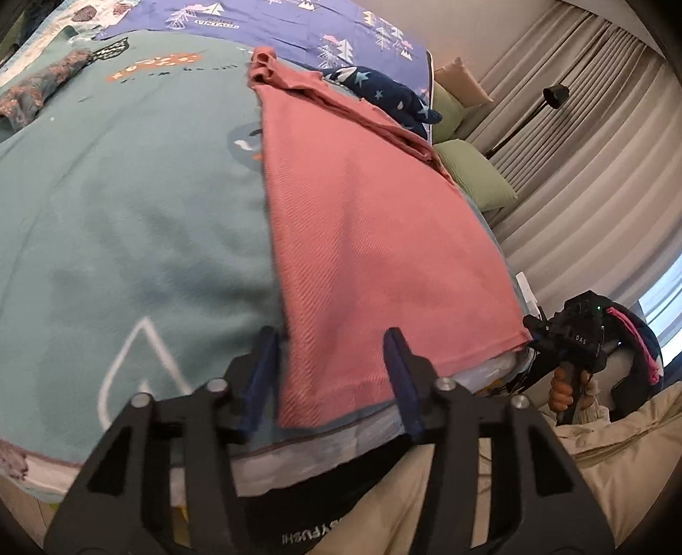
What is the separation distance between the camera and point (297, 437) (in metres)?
0.10

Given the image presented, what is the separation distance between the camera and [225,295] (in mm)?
106

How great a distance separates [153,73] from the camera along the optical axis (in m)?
0.18

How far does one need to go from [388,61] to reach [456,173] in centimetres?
67.0

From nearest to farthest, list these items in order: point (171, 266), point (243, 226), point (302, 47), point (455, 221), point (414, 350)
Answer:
point (171, 266), point (243, 226), point (414, 350), point (455, 221), point (302, 47)

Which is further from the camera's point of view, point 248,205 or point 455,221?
point 455,221

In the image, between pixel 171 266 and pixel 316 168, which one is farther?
pixel 316 168

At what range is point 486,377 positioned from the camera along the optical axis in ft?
0.78

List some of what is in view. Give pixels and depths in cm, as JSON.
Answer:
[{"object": "pink garment", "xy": [376, 236], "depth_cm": 18.4}, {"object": "teal blanket", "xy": [124, 202], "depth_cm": 9.5}]

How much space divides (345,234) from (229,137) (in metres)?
0.11

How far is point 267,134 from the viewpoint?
6.98 inches

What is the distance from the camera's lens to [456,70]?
1086 millimetres

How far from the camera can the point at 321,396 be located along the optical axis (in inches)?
4.14

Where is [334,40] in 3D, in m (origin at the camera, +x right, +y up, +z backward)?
(-0.016, 0.975, -0.787)

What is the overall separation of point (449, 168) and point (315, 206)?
1358mm

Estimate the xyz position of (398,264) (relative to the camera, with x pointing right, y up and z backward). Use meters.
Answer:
(0.040, 0.009, -0.183)

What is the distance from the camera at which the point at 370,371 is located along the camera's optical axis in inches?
5.02

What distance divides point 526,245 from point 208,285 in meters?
1.49
